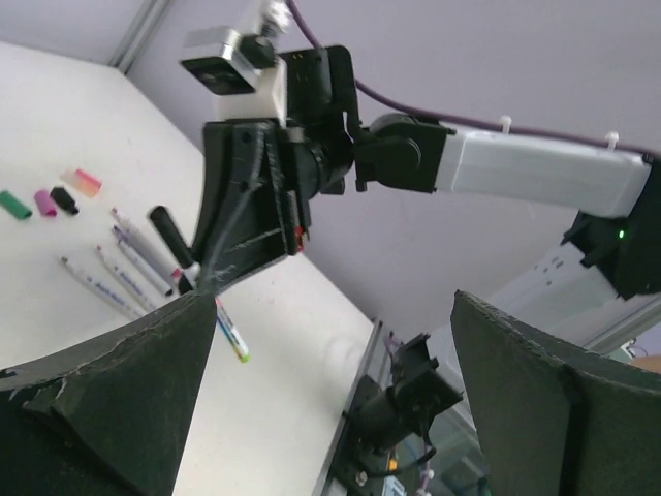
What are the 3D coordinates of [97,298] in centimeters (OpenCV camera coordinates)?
(-22.4, 4.4, 38.5)

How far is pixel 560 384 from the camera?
76mm

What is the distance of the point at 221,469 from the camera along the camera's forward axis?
351 mm

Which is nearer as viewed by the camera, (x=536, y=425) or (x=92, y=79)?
(x=536, y=425)

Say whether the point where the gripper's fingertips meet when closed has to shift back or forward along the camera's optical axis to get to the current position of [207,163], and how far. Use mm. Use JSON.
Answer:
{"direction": "forward", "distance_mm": 137}

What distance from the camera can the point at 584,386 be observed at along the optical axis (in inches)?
2.73

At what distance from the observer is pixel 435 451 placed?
1.635 feet

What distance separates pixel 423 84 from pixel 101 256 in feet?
1.807

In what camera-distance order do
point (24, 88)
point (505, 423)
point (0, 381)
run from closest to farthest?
point (0, 381) < point (505, 423) < point (24, 88)

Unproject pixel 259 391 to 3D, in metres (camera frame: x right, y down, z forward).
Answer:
(-0.079, 0.154, 0.449)

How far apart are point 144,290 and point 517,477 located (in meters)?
0.411

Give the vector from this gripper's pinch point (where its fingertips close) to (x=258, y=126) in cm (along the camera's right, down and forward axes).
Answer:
(-4.7, -10.0, 11.4)

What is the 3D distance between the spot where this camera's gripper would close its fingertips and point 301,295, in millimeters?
517

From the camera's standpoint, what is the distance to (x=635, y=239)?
1.154 feet

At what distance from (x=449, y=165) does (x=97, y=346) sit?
0.305 metres

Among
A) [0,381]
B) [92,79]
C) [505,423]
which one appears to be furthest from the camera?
[92,79]

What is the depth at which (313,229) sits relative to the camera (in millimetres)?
805

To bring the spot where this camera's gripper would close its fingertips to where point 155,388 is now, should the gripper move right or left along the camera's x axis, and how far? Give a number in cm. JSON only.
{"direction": "left", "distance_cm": 4.4}

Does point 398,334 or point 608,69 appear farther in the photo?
point 398,334

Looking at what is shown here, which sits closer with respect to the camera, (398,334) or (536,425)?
(536,425)

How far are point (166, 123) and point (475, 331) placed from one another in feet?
2.547

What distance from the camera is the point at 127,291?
0.416 m

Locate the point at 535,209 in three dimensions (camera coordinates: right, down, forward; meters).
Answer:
(0.353, -0.074, 0.694)

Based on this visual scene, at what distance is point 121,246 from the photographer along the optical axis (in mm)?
450

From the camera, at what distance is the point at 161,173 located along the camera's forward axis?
624 mm

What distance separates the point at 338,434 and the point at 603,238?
360 mm

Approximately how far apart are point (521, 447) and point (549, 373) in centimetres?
2.5
